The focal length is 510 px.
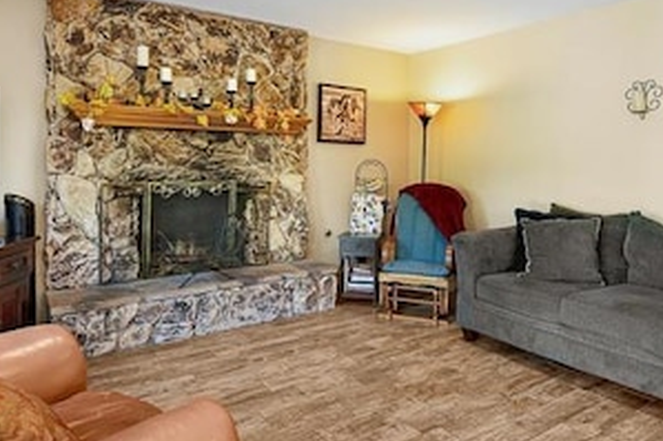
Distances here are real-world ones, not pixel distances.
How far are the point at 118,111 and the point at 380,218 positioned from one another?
7.58 ft

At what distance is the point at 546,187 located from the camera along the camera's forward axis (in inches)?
158

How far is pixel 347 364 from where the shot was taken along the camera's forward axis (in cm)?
317

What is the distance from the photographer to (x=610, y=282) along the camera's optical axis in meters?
3.32

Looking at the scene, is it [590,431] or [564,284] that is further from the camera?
[564,284]

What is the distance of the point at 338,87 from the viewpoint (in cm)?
468

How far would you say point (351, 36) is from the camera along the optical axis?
4480mm

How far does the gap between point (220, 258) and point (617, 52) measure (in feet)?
10.9

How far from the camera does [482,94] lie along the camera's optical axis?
14.5ft

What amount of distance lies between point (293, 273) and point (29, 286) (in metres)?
1.79

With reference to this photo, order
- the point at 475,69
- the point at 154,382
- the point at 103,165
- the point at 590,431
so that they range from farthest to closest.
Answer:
1. the point at 475,69
2. the point at 103,165
3. the point at 154,382
4. the point at 590,431

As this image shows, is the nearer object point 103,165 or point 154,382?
point 154,382

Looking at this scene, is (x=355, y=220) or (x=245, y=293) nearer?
(x=245, y=293)

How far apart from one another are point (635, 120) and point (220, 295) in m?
3.14

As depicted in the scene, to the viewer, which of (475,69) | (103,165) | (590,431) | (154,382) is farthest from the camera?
(475,69)

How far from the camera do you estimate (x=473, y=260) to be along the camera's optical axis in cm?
348

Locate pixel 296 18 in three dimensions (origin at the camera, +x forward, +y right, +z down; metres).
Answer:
(3.97, -0.29, -1.66)

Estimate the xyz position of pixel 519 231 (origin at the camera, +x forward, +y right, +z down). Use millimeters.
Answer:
(3669, 1343, 46)

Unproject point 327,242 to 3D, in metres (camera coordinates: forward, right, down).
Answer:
(4.87, -0.04, 0.16)

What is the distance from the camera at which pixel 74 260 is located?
11.8 feet

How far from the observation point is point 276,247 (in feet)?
14.6

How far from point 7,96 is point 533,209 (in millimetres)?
3889

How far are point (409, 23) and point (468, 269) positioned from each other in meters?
2.04
